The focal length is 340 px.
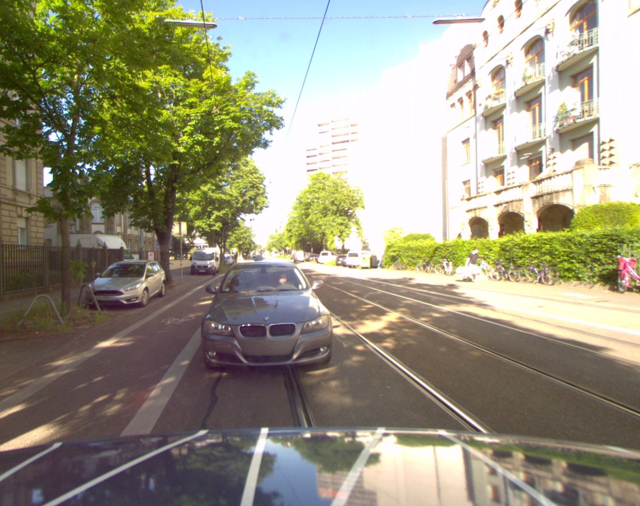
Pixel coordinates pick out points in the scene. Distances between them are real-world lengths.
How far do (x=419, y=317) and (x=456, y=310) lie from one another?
5.78ft

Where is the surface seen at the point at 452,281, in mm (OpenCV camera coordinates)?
(6555, 1477, 19111)

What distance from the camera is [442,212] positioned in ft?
129

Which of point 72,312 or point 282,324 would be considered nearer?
point 282,324

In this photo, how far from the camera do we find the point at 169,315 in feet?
31.3

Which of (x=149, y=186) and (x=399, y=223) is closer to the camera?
(x=149, y=186)

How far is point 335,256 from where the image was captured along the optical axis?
165ft

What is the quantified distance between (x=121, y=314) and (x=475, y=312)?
10.2 meters

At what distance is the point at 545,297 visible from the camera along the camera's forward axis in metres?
12.4

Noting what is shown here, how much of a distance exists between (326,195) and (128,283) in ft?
129

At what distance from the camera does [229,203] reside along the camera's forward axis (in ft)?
112

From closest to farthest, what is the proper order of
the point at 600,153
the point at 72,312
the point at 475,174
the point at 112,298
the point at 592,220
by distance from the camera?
the point at 72,312
the point at 112,298
the point at 592,220
the point at 600,153
the point at 475,174

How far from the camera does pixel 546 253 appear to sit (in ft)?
49.7

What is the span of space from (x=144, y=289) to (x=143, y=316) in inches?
40.1

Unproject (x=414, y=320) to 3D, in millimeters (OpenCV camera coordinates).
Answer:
(2121, 1609, 8600)

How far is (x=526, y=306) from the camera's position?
36.1 feet

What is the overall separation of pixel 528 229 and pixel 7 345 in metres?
24.0

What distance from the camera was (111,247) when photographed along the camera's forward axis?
2187 cm

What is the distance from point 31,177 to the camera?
19356 millimetres

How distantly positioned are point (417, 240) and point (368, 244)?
31.8 metres

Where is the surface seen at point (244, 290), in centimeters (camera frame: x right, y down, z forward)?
(-147, 72, 637)

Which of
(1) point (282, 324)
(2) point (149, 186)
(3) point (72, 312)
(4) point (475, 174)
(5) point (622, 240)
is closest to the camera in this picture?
(1) point (282, 324)

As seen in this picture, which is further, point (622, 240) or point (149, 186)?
point (149, 186)
